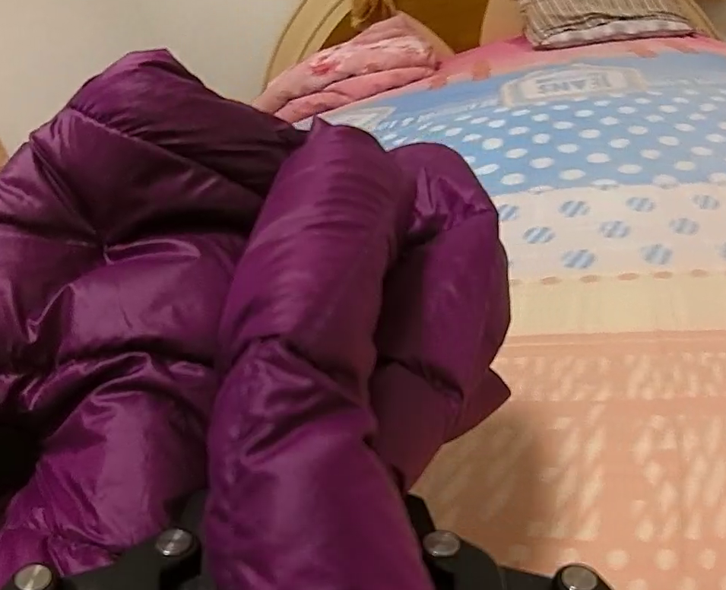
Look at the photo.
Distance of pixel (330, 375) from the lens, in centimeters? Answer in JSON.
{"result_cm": 8.2}
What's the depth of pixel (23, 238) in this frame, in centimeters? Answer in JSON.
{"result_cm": 10.7}
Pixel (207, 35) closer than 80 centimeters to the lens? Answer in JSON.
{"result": false}
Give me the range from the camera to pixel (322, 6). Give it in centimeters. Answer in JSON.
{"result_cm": 160.8}
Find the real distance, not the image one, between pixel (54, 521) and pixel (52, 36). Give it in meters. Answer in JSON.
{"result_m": 2.366}
